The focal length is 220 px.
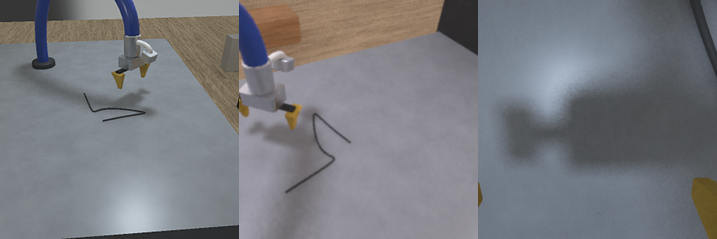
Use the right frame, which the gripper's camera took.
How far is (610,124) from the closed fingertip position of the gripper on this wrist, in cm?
4.9

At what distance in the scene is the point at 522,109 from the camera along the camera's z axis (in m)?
0.14

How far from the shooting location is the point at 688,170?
0.491ft

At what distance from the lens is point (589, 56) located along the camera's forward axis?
0.13 meters

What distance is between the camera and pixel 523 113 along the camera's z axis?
141mm

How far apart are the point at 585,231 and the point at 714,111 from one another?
128mm

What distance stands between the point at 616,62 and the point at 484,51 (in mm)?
78

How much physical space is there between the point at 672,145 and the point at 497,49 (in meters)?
0.12

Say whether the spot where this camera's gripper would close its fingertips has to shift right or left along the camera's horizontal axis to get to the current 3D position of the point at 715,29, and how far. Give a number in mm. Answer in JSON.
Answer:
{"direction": "right", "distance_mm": 73}

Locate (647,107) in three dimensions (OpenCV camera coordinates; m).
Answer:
(0.032, -0.007, 0.137)

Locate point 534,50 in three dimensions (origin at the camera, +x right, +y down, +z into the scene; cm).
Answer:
(-3.7, -4.0, 12.9)

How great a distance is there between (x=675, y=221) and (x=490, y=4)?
0.19 metres

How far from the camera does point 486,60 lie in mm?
132

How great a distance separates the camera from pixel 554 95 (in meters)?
0.14

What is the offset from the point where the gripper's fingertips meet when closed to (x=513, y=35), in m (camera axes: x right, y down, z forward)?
(-0.043, -0.081, 0.023)

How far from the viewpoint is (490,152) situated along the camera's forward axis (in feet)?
0.49

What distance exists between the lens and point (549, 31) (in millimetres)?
126

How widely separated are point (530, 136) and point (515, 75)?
0.04m

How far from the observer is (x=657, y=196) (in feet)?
0.52

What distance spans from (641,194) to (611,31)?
0.11m

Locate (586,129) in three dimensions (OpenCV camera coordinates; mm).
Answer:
(-7, 7, 143)
